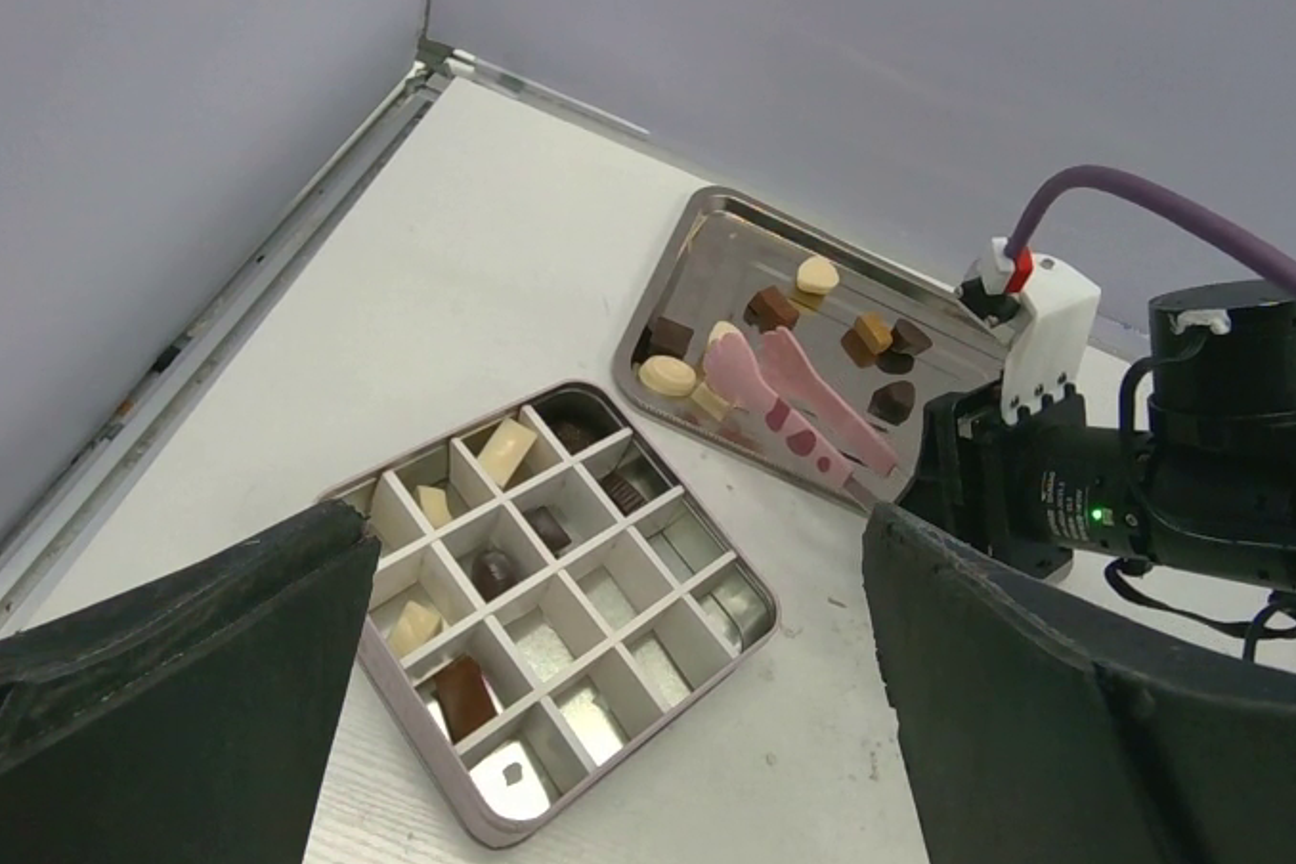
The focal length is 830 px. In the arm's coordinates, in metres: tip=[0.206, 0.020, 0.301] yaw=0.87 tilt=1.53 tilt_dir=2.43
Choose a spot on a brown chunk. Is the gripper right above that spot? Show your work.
Brown chunk: pixel (459, 679)
Spot straight below the gripper: (438, 828)
Offset right in the image ≈ -0.002 m
Offset up in the image ≈ 0.058 m
Image right, in the arm's axes = (cos(yaw), sin(yaw)) = (cos(0.87), sin(0.87)) = (0.645, 0.764)
Image up, in the arm's axes = (-sin(yaw), cos(yaw)) = (-0.764, 0.645)
Move = offset right * image right + offset up * image up = -0.002 * (0.645, 0.764) + 0.058 * (-0.764, 0.645) = (-0.046, 0.036) m
Target = tip + move = (0.206, 0.020) + (-0.046, 0.036) = (0.160, 0.056) m
Distance to move = sqrt((-0.046)^2 + 0.036^2) = 0.058 m
Lined up (within 0.02 m)? 0.058 >= 0.02, so no
